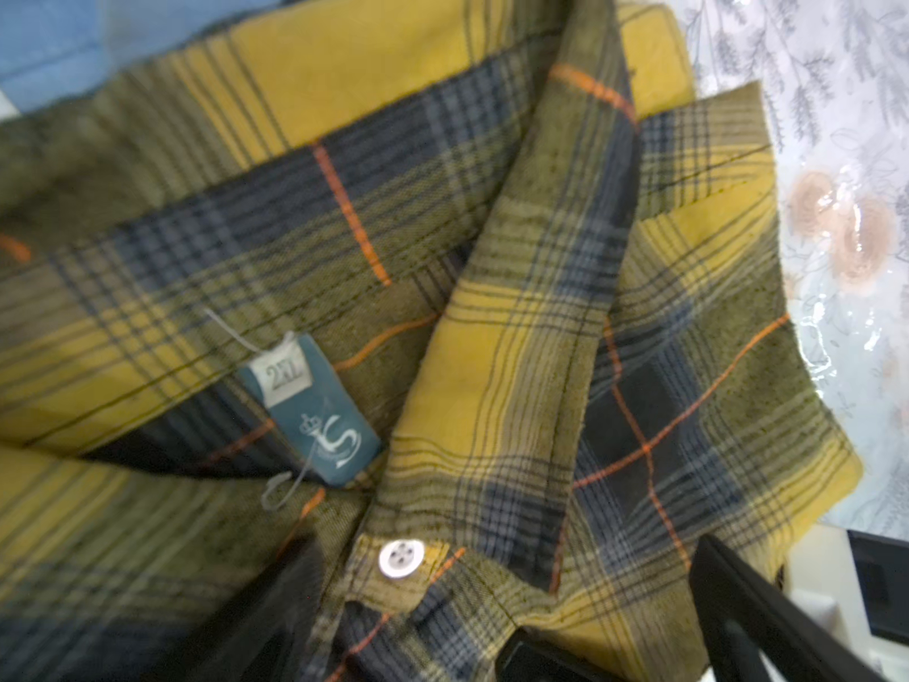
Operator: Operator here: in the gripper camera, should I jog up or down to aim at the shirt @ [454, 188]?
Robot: Up, in its own frame.
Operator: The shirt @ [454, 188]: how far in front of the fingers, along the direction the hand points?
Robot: 0.035 m or so.
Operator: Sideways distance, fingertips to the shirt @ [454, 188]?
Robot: Around 0.010 m left.
